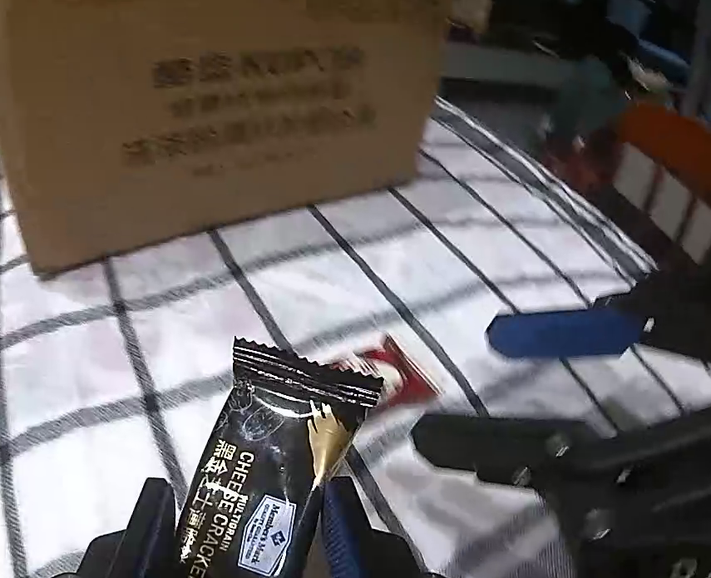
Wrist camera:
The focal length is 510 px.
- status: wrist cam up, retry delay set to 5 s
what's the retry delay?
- 5 s
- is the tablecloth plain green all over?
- no, white with dark check lines
- quick check: the black cheese cracker packet at (262, 521) or the point at (61, 278) closer to cam?
- The black cheese cracker packet at (262, 521).
- Depth comparison between the point at (183, 526) and the point at (166, 405): which is farther?
- The point at (166, 405).
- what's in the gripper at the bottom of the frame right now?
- It's holding a black cheese cracker packet between its fingers.
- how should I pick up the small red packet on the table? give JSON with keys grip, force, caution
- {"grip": "pinch across the narrow width", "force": "light", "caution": "contents may be fragile, don't crush"}
